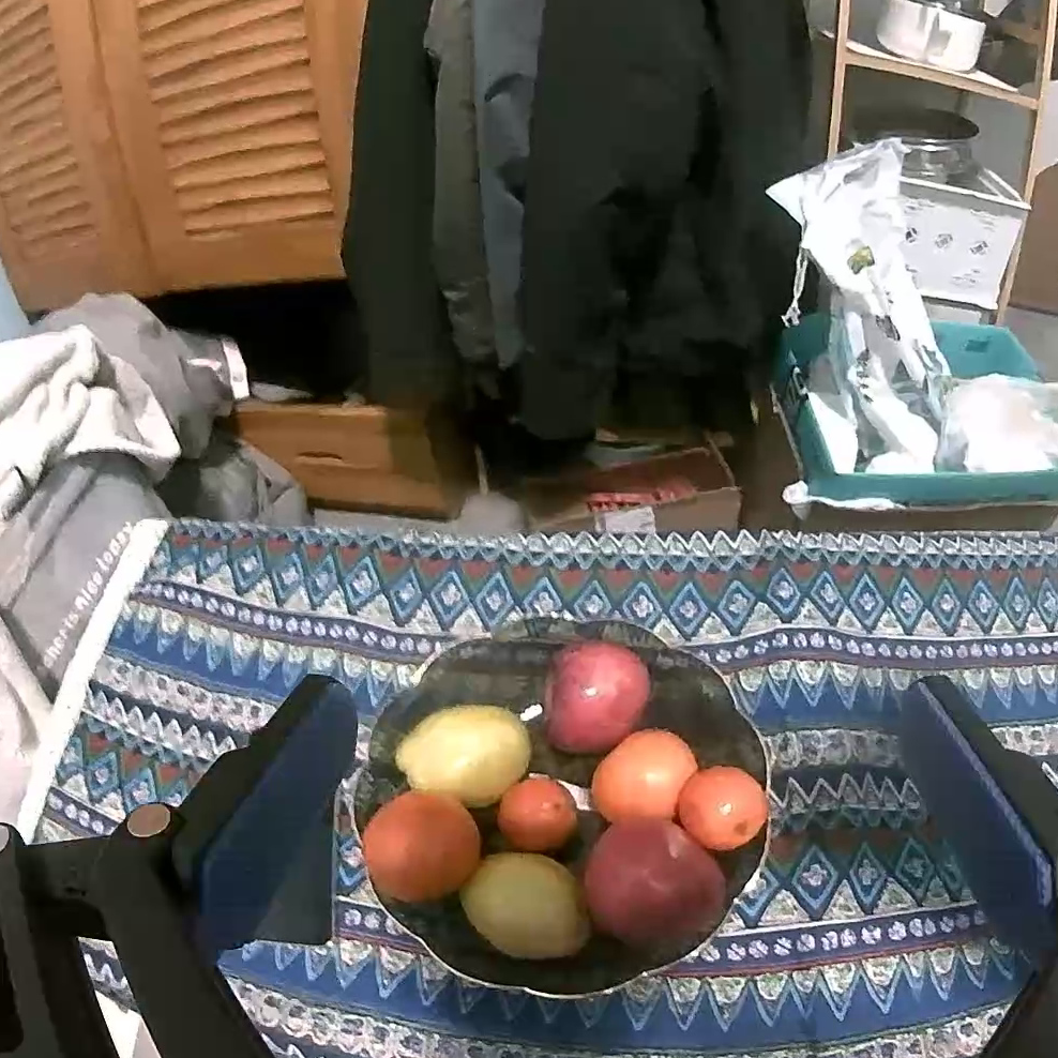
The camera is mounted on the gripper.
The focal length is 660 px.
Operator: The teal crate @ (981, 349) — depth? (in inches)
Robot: 31.1in
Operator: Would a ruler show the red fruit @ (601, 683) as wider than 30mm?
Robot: yes
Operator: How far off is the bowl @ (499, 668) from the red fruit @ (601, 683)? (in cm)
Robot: 8.3cm
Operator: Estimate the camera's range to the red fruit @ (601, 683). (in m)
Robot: 0.369m
